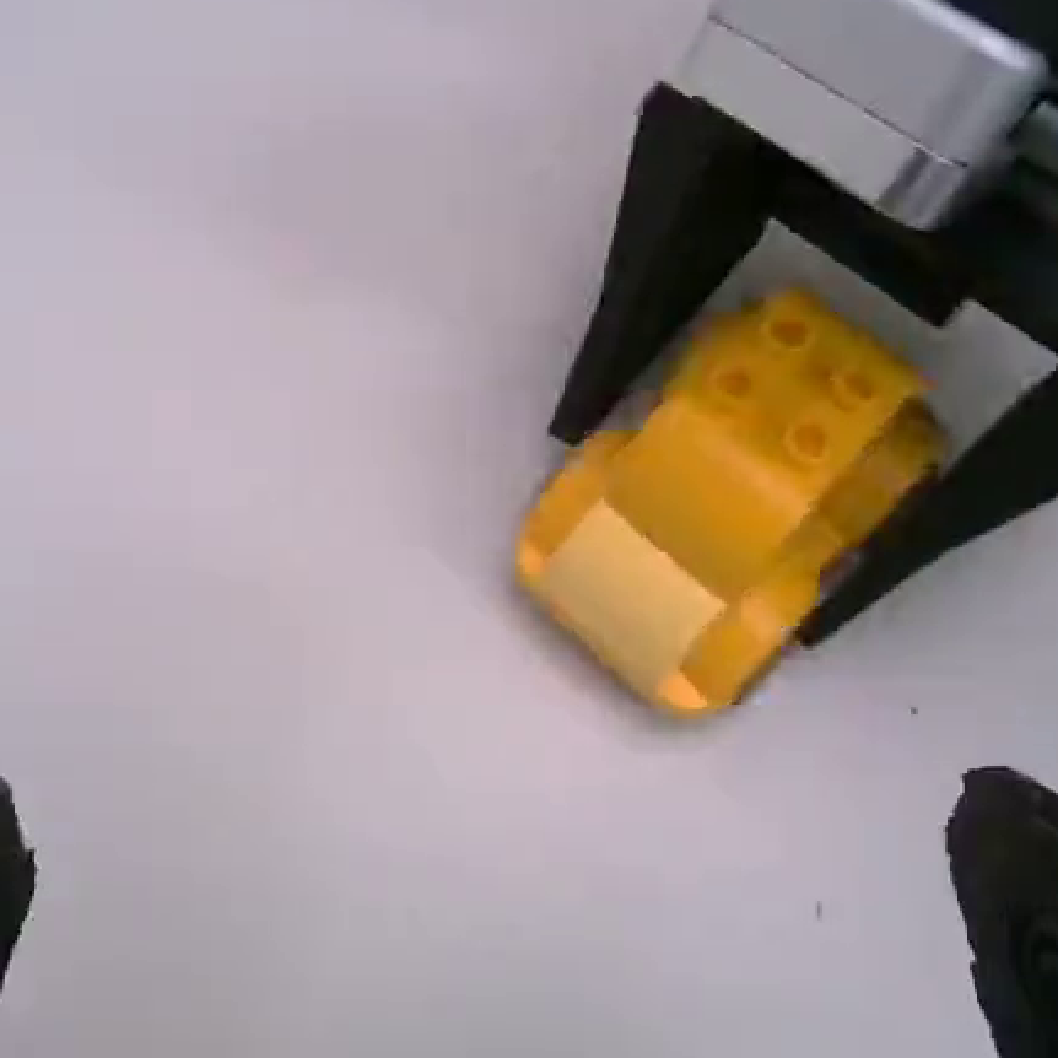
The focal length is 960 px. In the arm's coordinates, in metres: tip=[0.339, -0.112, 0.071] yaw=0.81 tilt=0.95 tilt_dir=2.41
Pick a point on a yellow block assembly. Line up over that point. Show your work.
Yellow block assembly: at (749, 472)
Going straight down, the gripper lands at: (509, 906)
Offset right in the picture ≈ 0.048 m
Offset up in the picture ≈ 0.073 m
Picture right, in the arm's axes = (cos(yaw), sin(yaw)) = (cos(0.81), sin(0.81)) = (0.689, 0.724)
Picture up, in the arm's axes = (-sin(yaw), cos(yaw)) = (-0.724, 0.689)
Move = offset right · picture right + offset up · picture up = 0.048 · (0.689, 0.724) + 0.073 · (-0.724, 0.689) = (-0.020, 0.085) m
Target = tip + move = (0.339, -0.112) + (-0.020, 0.085) = (0.319, -0.027) m
Distance to move = √((-0.020)² + 0.085²) = 0.087 m
Lined up before the move (within 0.02 m)? 0.087 ≥ 0.02, so no
